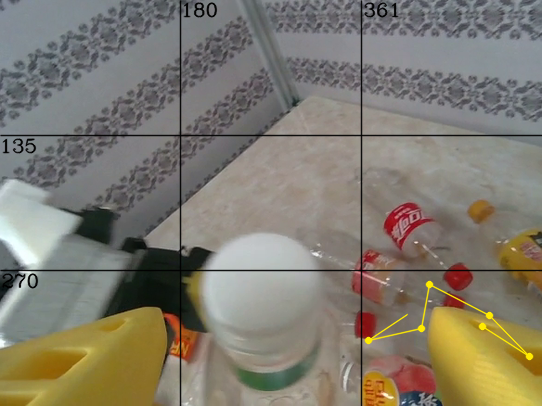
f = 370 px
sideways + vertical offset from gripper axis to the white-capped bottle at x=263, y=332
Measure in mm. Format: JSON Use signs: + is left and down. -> {"left_mm": 10, "down_mm": 12}
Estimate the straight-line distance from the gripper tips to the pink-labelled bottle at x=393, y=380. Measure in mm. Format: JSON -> {"result_mm": 318}
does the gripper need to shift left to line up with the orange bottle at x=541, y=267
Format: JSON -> {"result": false}
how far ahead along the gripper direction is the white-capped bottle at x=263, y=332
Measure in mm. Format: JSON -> {"result_mm": 8}
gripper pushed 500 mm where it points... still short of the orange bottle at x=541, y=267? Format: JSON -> {"result": false}
